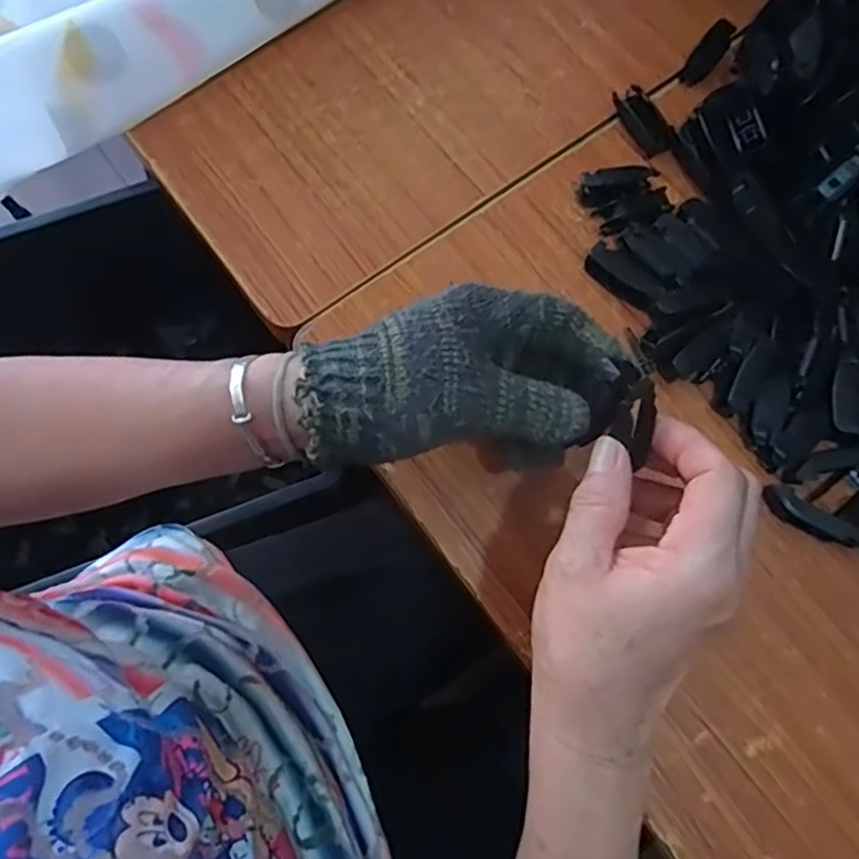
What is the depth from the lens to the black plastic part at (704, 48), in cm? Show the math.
Opposite edges: (731, 23), (683, 84)
Physical size parallel to the image plane ≈ 5.3 cm
Apparent size = √((731 - 683)² + (84 - 23)²) = 78 px
Focal length ≈ 660 px
Distance = focal length · physical size / apparent size = 660 · 5.3 / 78 = 44.8 cm
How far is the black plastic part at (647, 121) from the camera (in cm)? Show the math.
Opposite edges: (615, 91), (660, 154)
Physical size parallel to the image plane ≈ 5.1 cm
Apparent size = √((660 - 615)² + (154 - 91)²) = 77 px
Distance = focal length · physical size / apparent size = 660 · 5.1 / 77 = 43.7 cm
